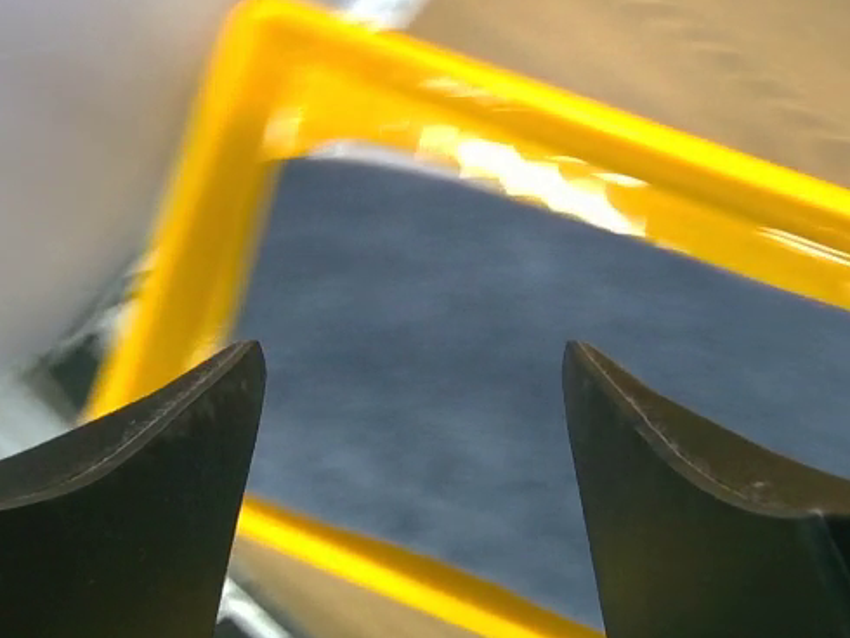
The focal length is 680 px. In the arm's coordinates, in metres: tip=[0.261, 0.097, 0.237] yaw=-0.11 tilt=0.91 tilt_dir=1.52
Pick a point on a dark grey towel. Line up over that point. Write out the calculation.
Dark grey towel: at (415, 302)
Where the gripper would land: (451, 327)
Offset right in the picture ≈ -0.015 m
Offset up in the picture ≈ 0.010 m
Picture right, in the arm's axes = (cos(yaw), sin(yaw)) = (cos(-0.11), sin(-0.11)) = (0.994, -0.110)
Picture up, in the arm's axes = (-sin(yaw), cos(yaw)) = (0.110, 0.994)
Move = offset right × picture right + offset up × picture up = -0.015 × (0.994, -0.110) + 0.010 × (0.110, 0.994) = (-0.014, 0.012) m
Target = tip + move = (0.261, 0.097) + (-0.014, 0.012) = (0.247, 0.109) m
Length of the move = √((-0.014)² + 0.012²) = 0.018 m
Lined up before the move (within 0.02 m)? 0.018 < 0.02, so yes
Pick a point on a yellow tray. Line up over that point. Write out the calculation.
Yellow tray: at (300, 82)
Where the gripper would land: (451, 327)
Offset right in the picture ≈ -0.085 m
Offset up in the picture ≈ 0.127 m
Picture right, in the arm's axes = (cos(yaw), sin(yaw)) = (cos(-0.11), sin(-0.11)) = (0.994, -0.110)
Picture up, in the arm's axes = (-sin(yaw), cos(yaw)) = (0.110, 0.994)
Move = offset right × picture right + offset up × picture up = -0.085 × (0.994, -0.110) + 0.127 × (0.110, 0.994) = (-0.071, 0.136) m
Target = tip + move = (0.261, 0.097) + (-0.071, 0.136) = (0.190, 0.233) m
Length of the move = √((-0.071)² + 0.136²) = 0.153 m
Lined up before the move (within 0.02 m)? 0.153 ≥ 0.02, so no
